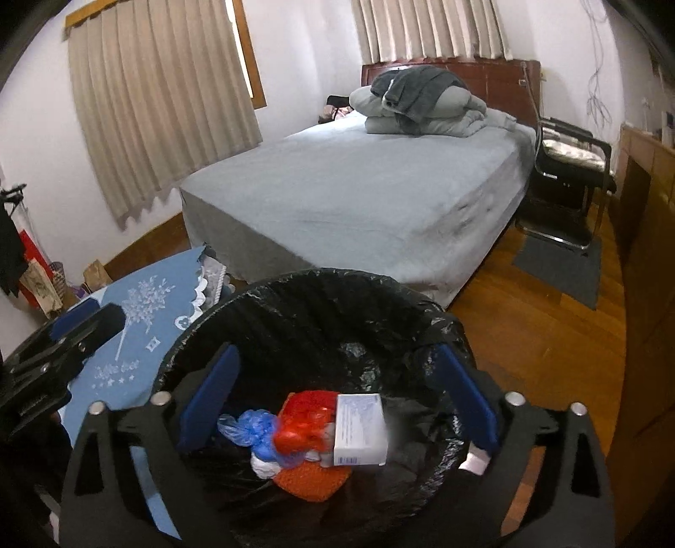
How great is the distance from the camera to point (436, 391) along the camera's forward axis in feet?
0.661

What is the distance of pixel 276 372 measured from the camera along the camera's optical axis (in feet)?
1.123

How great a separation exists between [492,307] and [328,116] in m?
2.509

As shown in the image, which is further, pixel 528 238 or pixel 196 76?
pixel 196 76

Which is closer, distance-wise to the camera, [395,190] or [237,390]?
[237,390]

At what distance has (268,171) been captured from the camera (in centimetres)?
104.1

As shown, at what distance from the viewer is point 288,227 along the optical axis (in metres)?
0.613

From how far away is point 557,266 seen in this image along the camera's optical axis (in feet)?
2.915

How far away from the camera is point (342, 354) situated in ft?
1.171

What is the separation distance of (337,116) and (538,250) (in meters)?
2.260

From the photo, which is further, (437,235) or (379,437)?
(437,235)

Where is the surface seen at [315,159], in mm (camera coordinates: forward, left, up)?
(1049, 101, 516)

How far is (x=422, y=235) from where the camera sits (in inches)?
20.49

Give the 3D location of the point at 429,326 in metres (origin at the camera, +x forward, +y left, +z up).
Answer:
(0.227, -0.084, -0.046)

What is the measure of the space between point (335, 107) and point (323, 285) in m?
2.697

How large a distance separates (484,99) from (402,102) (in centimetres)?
105.2

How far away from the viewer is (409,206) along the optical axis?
0.551 m

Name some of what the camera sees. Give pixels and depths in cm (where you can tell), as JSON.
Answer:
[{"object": "blue plastic bag", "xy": [249, 430], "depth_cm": 29.4}, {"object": "blue cloth", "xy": [139, 333], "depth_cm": 33.2}, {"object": "white box", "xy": [361, 428], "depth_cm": 24.4}, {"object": "bed", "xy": [380, 186], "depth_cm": 66.4}, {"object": "black chair", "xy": [570, 169]}, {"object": "black bag", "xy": [321, 295], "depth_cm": 33.6}]
